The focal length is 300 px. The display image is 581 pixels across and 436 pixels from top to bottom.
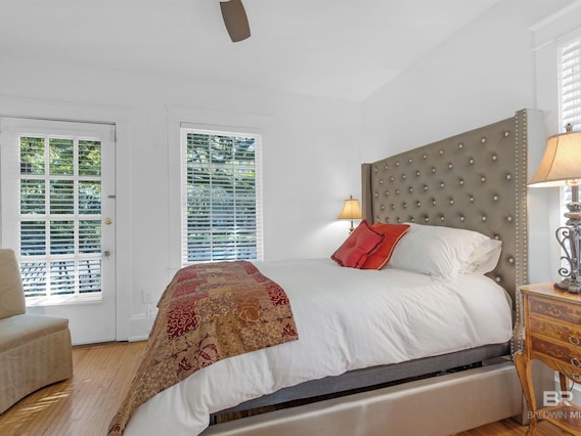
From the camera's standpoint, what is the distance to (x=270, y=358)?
1205 millimetres

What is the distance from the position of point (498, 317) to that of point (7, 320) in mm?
3151

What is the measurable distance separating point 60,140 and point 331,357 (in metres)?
3.02

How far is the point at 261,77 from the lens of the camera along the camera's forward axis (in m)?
3.03

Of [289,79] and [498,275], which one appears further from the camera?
[289,79]

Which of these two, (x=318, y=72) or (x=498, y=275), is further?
(x=318, y=72)

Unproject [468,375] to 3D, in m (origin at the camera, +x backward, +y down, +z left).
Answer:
(-1.52, 0.79, -0.90)

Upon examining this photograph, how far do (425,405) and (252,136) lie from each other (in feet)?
9.18

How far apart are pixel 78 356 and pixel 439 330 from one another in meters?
2.84

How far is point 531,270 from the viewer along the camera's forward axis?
174 cm

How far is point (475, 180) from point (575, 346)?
1153mm

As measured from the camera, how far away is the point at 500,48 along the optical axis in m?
2.03

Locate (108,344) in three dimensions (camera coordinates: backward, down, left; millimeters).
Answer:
(-2758, 1193, 1718)

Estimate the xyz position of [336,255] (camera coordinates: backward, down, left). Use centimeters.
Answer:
(-238, 30, -36)

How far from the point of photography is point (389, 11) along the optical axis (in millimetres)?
2108

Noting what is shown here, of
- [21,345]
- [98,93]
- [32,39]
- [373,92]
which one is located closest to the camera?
[21,345]

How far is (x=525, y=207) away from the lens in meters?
1.75

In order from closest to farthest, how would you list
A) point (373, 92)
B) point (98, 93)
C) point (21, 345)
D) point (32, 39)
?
point (21, 345), point (32, 39), point (98, 93), point (373, 92)

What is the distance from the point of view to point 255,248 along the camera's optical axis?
3.29m

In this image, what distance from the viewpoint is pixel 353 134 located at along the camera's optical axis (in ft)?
12.1

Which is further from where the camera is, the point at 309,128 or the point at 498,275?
the point at 309,128

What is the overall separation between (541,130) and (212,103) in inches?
108

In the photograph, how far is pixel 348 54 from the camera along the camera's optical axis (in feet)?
8.70
